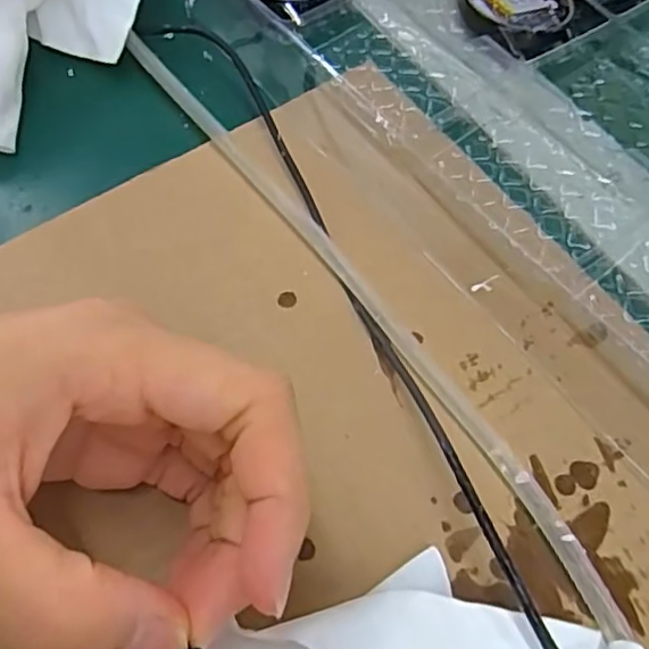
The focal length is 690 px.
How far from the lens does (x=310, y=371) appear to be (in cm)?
21.5

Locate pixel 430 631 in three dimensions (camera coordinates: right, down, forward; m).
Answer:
(0.024, 0.070, 0.167)

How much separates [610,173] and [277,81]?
0.427ft

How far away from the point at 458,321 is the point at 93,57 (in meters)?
0.172

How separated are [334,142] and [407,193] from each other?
3.3 cm

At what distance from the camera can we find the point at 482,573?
0.191 metres

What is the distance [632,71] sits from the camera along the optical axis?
0.279 m

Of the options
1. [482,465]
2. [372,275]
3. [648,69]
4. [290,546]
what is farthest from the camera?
[648,69]

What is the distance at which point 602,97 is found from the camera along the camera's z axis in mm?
272

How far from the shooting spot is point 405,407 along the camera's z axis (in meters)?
0.210

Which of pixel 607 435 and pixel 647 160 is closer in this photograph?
pixel 607 435

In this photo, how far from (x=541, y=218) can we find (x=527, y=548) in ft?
0.351

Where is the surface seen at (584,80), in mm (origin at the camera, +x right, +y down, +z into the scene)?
(104, -98, 273)

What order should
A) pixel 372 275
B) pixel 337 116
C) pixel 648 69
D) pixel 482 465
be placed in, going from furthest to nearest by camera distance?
1. pixel 648 69
2. pixel 337 116
3. pixel 372 275
4. pixel 482 465

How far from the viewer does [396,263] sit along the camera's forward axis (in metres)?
0.229

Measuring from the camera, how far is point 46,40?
0.858 feet

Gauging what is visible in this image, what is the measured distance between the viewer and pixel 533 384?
0.216 meters

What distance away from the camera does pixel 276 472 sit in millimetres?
142

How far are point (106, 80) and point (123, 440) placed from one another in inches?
6.37

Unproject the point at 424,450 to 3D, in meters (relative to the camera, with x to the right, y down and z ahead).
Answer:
(0.029, 0.036, 0.204)

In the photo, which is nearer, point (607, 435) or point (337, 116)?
point (607, 435)
